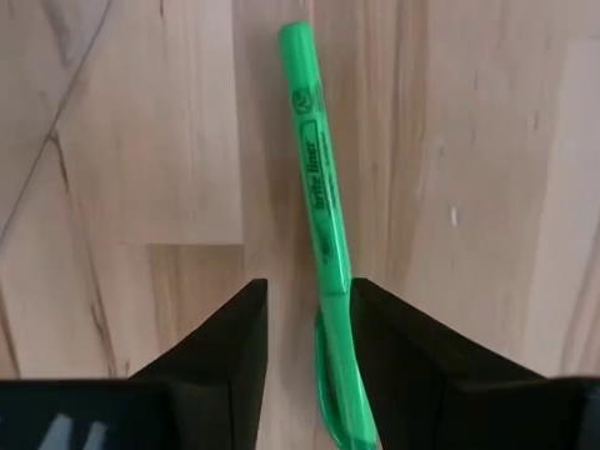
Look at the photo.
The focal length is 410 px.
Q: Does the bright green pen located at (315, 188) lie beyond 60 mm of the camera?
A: Yep
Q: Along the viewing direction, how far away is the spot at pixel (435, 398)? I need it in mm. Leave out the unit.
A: 62
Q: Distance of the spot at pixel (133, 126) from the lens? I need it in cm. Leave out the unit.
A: 12.3
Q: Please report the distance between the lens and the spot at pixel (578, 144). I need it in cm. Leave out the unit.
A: 11.8
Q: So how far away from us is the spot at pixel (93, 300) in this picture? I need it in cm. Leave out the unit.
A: 14.0
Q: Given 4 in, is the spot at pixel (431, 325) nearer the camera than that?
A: Yep
